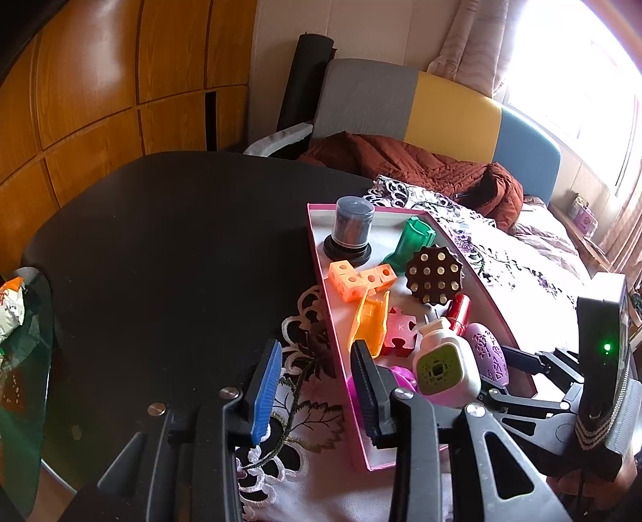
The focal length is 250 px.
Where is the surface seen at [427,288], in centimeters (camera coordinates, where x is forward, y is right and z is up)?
(23.0, 11.2, -0.8)

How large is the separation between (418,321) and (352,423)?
5.09 inches

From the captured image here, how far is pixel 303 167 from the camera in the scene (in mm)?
488

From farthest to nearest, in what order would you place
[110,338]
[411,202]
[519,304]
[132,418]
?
[411,202] → [519,304] → [110,338] → [132,418]

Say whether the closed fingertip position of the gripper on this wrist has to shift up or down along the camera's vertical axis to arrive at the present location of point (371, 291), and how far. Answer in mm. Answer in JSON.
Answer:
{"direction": "up", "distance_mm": 25}

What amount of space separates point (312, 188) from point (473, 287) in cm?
30.5

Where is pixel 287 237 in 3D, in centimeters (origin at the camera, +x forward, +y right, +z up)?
(31.0, -3.6, 5.5)

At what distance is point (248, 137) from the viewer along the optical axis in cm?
125.4

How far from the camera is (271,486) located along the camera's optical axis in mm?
123

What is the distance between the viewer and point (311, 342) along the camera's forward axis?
0.683 ft

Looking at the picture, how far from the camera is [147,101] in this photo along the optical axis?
539mm

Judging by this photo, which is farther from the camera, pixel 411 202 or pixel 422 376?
pixel 411 202

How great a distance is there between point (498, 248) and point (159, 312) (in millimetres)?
534

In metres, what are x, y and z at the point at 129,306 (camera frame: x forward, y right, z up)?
(0.207, -0.197, -0.027)

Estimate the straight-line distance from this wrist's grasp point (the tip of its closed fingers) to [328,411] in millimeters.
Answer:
73

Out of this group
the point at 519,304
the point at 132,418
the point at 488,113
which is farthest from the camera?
the point at 488,113

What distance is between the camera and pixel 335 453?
0.470 feet

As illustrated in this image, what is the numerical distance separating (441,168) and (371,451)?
82.0 centimetres

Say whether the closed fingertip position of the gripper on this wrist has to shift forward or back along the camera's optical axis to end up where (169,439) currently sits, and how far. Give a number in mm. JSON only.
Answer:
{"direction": "back", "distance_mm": 74}

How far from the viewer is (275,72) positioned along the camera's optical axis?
97.7 centimetres

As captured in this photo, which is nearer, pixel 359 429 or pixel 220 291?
pixel 359 429

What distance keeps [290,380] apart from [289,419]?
0.105 ft

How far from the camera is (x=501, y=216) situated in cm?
56.3

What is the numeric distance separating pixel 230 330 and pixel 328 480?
149 millimetres

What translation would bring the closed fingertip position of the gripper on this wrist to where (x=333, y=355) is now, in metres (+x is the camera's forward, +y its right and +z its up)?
(0.059, 0.015, -0.024)

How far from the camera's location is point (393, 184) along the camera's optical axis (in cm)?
41.6

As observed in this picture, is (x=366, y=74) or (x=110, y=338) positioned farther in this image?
(x=366, y=74)
